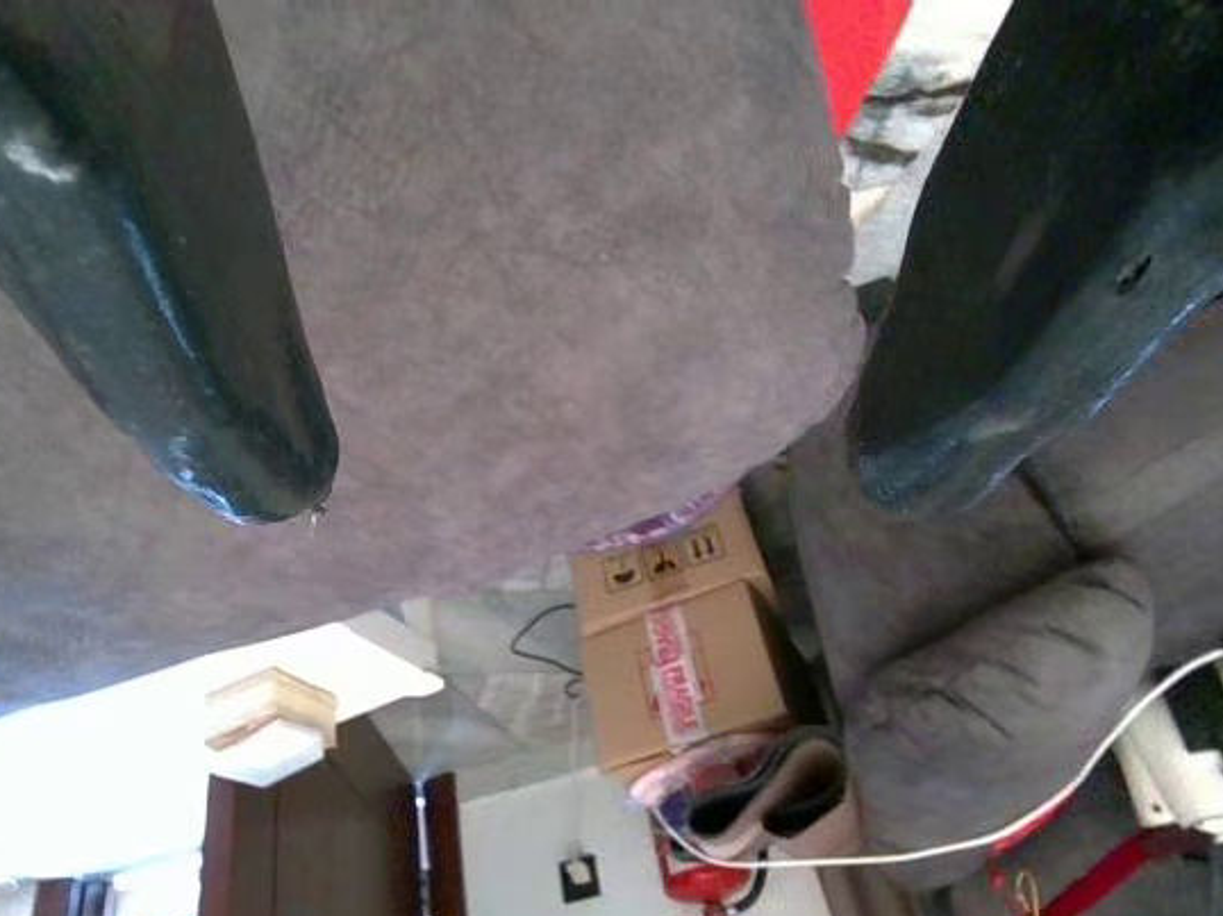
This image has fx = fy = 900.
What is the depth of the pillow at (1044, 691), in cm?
79.3
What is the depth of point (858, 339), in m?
0.366
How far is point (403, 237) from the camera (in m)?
0.277
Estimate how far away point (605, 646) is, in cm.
112.5
